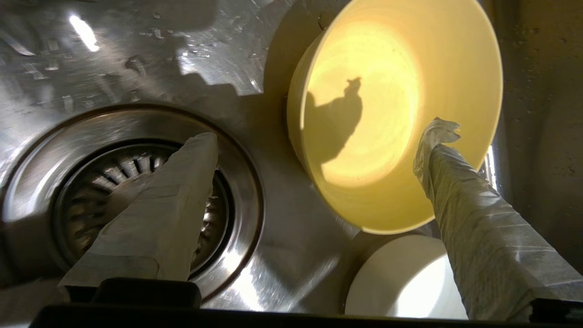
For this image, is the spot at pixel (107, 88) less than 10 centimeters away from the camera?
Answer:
no
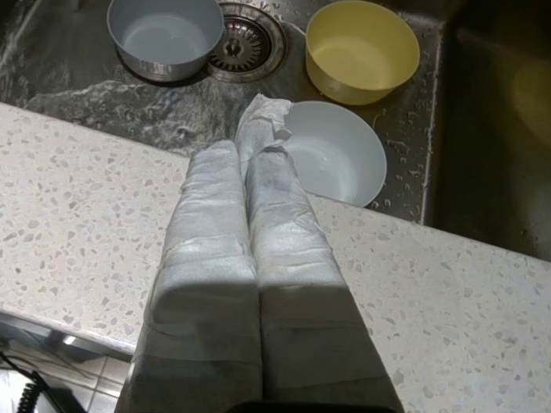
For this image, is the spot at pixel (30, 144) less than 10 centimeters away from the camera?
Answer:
no
